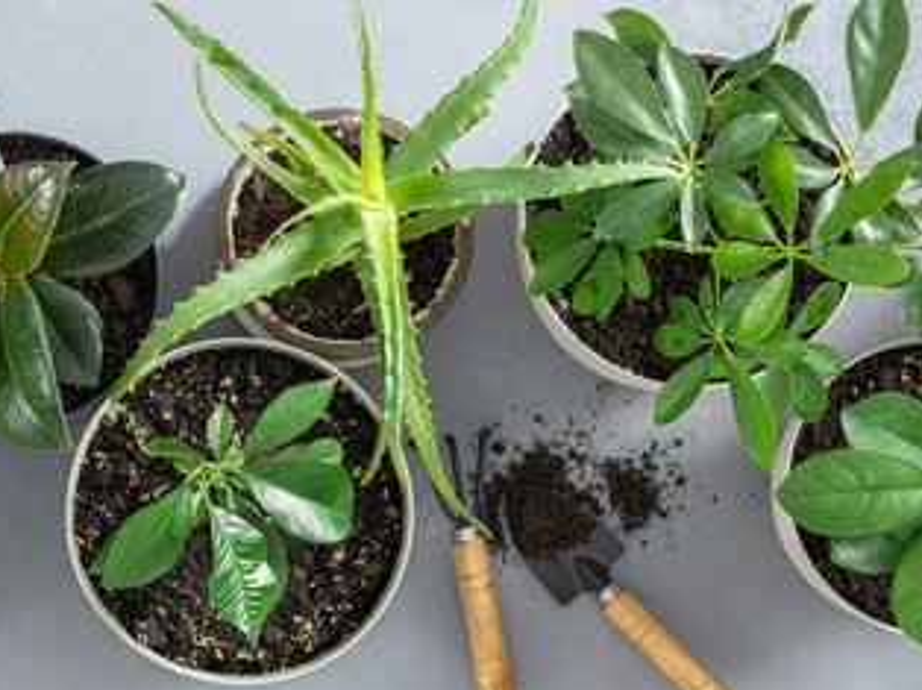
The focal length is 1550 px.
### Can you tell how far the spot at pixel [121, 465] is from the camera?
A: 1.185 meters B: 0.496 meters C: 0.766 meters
C

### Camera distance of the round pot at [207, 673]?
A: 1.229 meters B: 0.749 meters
B

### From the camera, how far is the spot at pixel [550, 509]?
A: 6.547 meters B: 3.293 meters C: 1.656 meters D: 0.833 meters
D

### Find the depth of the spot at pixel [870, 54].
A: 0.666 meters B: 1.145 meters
A

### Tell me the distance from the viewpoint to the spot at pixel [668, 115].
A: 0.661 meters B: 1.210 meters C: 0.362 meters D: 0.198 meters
A

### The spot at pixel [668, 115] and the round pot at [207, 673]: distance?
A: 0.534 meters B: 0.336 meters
B

